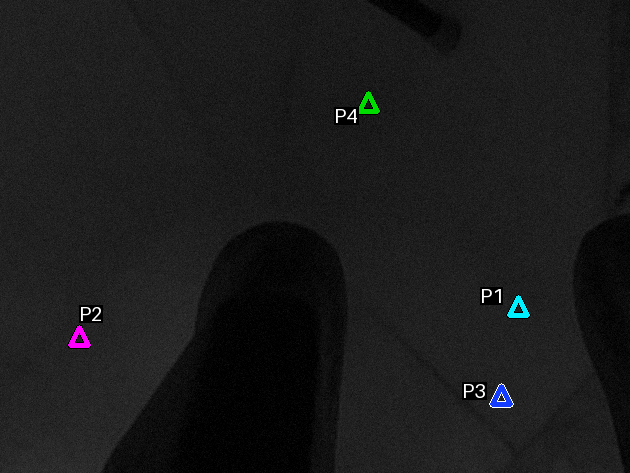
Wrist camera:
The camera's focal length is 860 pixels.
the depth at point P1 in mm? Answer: It's about 658 millimetres away.
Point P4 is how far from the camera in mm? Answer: Roughly 664 millimetres.
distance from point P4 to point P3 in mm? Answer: Close to 246 millimetres.
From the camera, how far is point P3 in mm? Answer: Looks like 652 millimetres.
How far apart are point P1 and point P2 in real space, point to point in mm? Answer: Close to 332 millimetres.
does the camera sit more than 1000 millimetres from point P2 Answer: No.
